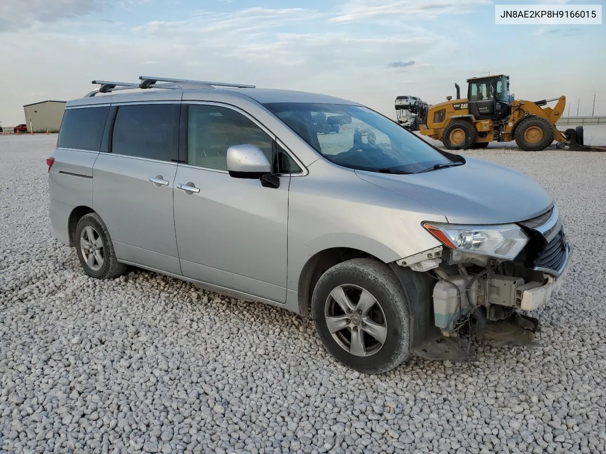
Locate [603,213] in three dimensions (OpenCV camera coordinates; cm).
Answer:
(488, -21, 848)

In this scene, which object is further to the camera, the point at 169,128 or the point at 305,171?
the point at 169,128

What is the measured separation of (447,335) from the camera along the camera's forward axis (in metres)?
3.33

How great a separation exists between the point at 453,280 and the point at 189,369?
6.24 feet

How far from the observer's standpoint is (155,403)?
3.23 metres

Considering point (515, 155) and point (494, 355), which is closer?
point (494, 355)

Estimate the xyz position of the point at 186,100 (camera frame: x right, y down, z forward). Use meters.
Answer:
(-0.98, -1.07, 4.40)

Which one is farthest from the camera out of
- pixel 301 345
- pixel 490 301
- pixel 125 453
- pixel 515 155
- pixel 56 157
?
pixel 515 155

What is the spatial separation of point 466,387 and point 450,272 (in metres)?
0.78

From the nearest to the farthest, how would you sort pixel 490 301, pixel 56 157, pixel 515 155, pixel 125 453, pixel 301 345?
pixel 125 453, pixel 490 301, pixel 301 345, pixel 56 157, pixel 515 155

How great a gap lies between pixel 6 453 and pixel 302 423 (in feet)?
5.27

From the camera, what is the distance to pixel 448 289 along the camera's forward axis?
3.16m

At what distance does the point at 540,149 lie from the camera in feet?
63.4

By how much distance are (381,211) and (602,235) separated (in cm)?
522

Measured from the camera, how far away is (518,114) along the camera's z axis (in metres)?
19.7

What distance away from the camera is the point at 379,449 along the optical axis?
2.80 meters

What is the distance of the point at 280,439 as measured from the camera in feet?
9.48

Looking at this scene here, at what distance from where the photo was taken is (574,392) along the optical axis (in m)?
3.27

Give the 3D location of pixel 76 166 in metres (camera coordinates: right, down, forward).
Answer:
(-2.33, -0.62, 5.36)

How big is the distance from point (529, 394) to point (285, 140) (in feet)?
7.64

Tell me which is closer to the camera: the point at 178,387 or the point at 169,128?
the point at 178,387

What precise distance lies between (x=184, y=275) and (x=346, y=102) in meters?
2.12

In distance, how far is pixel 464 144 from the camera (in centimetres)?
2011
